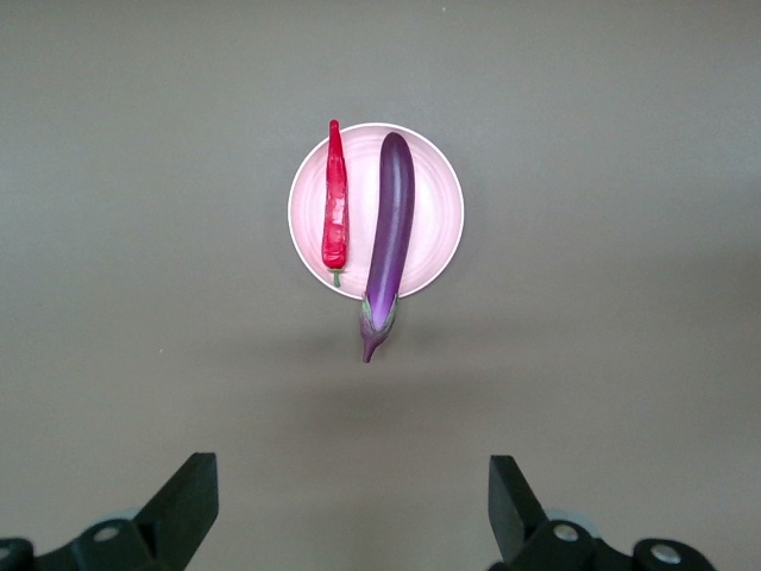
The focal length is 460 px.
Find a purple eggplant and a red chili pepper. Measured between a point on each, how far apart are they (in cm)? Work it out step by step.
Purple eggplant: pixel (397, 169), depth: about 47.2 cm
Red chili pepper: pixel (337, 205), depth: about 51.2 cm
Offset in the image plane: about 7.2 cm
Depth offset = 51.2 - 47.2 = 4.0 cm
Straight-line distance = sqrt(offset in the image plane^2 + depth offset^2) = sqrt(7.2^2 + 4.0^2) = 8.2 cm
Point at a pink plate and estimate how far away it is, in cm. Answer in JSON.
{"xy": [440, 213], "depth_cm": 53.1}
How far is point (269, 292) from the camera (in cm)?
55.5
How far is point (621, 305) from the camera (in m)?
0.552
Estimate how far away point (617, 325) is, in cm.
55.6
